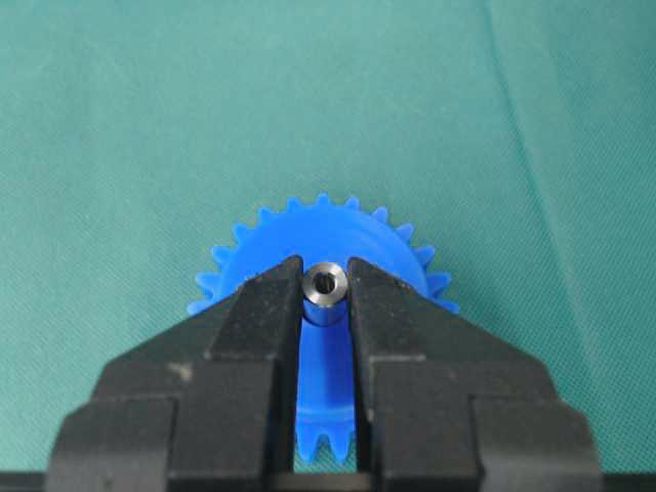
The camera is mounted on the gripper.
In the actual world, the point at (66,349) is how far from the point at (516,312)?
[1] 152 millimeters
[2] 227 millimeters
[1]
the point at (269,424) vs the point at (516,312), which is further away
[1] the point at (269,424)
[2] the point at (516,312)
[2]
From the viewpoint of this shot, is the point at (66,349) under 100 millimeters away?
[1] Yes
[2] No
[2]
